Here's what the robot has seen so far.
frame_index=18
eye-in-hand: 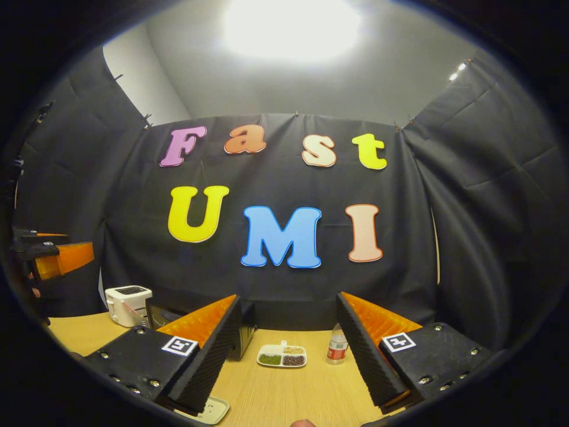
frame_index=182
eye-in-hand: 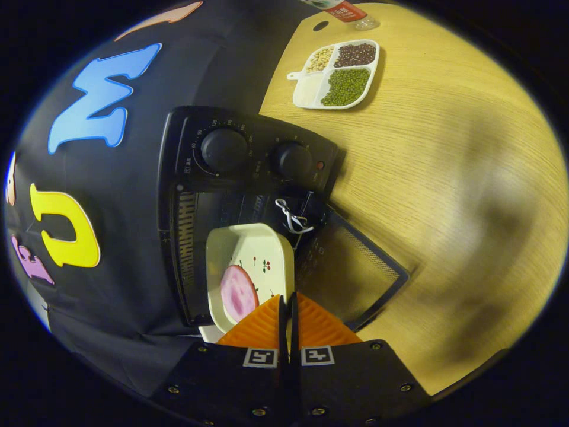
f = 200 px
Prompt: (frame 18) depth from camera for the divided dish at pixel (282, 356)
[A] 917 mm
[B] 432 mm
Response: [B]

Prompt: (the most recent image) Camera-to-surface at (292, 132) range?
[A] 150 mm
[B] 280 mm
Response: [A]

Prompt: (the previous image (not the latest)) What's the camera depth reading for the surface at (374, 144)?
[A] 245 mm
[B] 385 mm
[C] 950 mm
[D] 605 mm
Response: [C]

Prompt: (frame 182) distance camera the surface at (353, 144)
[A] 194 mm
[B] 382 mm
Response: [A]

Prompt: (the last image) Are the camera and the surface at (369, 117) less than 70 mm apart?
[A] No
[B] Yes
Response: [A]

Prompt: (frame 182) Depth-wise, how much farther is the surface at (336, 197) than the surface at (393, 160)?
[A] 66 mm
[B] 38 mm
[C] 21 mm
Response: [A]

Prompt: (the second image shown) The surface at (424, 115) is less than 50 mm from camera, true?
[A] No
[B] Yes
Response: [A]

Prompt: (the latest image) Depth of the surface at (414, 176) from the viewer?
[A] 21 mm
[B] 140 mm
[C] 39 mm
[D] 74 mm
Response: [B]

